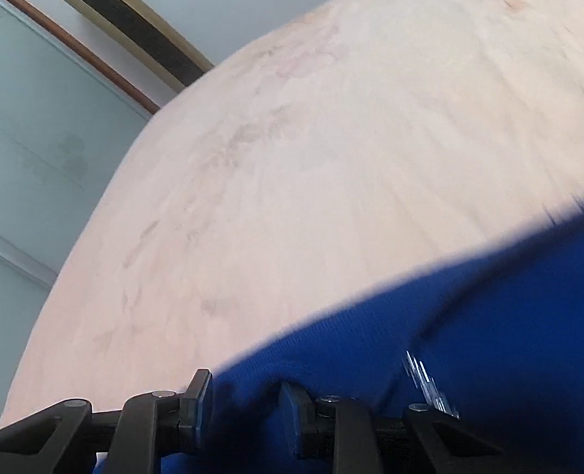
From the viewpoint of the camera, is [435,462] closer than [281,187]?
Yes

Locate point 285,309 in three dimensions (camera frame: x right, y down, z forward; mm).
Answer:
(-3, 35, 197)

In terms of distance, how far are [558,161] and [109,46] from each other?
1419 millimetres

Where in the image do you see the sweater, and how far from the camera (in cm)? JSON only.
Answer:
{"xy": [493, 326], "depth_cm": 11.9}

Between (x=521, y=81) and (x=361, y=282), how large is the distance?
14.3 centimetres

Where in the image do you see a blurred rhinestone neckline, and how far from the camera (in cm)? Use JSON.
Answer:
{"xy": [428, 381], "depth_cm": 11.3}

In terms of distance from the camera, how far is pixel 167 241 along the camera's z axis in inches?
12.72

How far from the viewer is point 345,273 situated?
18.8cm

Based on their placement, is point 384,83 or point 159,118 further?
point 159,118

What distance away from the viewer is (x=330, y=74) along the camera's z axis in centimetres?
31.8

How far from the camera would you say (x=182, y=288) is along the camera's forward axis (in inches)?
10.51

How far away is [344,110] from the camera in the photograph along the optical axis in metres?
0.273

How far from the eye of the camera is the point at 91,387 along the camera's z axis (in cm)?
27.0

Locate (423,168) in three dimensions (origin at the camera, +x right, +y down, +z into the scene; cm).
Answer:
(6.7, -3.5, 19.5)

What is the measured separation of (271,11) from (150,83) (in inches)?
19.71

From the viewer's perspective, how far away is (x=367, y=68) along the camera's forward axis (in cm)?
28.8

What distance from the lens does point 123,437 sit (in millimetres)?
68

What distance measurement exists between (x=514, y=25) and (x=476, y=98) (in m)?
0.081

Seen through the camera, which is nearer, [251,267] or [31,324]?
[251,267]
